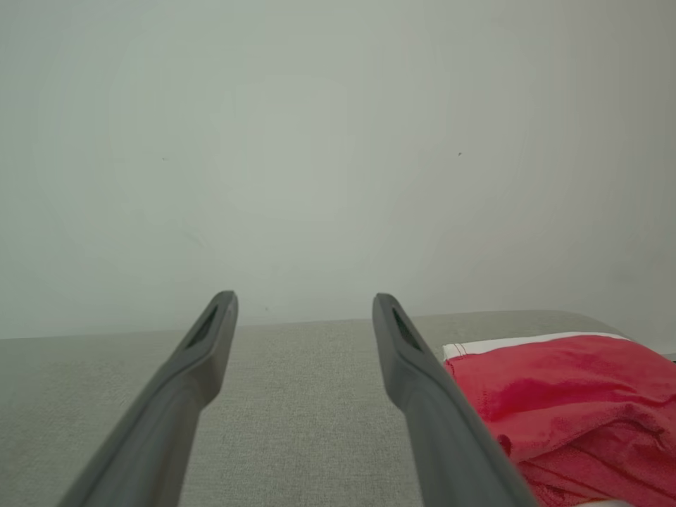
Input: Compute the depth of the spot at (564,19) in camera coordinates.
Output: Maybe 514 mm.
Input: Compute the depth of the spot at (556,54) in camera coordinates.
Output: Maybe 531 mm.
Input: Compute the depth of the spot at (433,64) in camera coordinates.
Output: Maybe 539 mm.
Input: Compute the depth of the spot at (104,63) in camera coordinates.
Output: Maybe 556 mm.
